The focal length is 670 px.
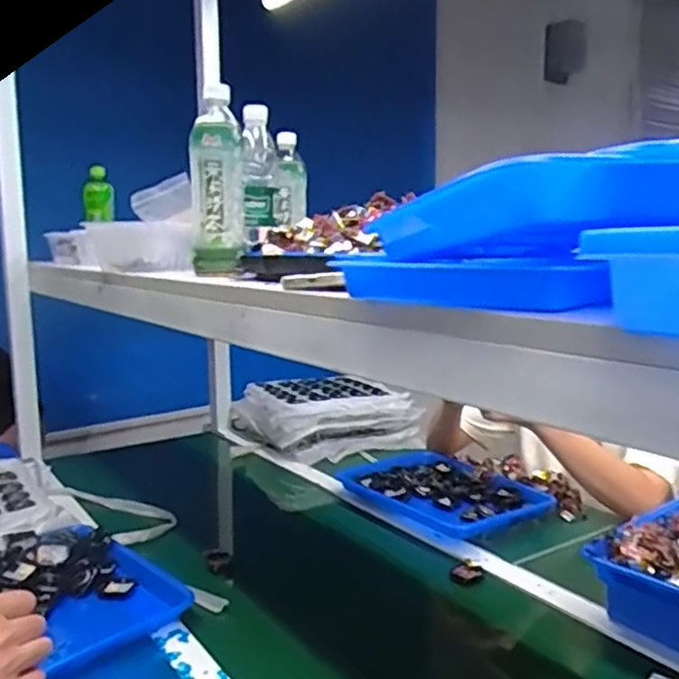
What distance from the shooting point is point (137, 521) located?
1.035m

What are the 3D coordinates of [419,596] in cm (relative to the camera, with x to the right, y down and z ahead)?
(20.4, 65.5, 170.5)

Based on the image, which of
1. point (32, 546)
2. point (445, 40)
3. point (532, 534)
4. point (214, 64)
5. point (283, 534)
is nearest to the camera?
point (32, 546)

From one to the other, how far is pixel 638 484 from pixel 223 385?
0.872m

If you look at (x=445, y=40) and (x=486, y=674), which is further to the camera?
(x=445, y=40)

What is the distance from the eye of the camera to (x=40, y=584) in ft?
2.727

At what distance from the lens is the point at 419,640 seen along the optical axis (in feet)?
5.605

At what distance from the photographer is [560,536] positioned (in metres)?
1.037

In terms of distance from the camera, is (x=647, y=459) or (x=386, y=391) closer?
(x=647, y=459)

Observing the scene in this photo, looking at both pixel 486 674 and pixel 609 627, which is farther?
pixel 486 674

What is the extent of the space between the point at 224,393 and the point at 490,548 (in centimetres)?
75.2

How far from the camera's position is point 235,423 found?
5.123ft

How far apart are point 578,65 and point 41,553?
259.0 cm

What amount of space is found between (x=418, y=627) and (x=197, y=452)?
2.365ft

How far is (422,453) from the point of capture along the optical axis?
1.295 metres

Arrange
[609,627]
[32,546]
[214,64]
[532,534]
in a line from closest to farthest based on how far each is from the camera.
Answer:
[609,627] < [32,546] < [532,534] < [214,64]

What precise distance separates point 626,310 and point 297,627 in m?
1.582

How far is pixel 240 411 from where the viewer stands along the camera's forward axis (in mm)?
1567

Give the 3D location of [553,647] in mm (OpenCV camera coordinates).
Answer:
(350, 503, 1090)

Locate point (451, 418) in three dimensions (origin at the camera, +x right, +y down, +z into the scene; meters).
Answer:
(0.211, 0.149, 1.258)

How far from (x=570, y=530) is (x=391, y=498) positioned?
0.284 meters

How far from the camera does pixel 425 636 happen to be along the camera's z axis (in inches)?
67.25

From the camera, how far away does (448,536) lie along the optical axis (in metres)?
1.005
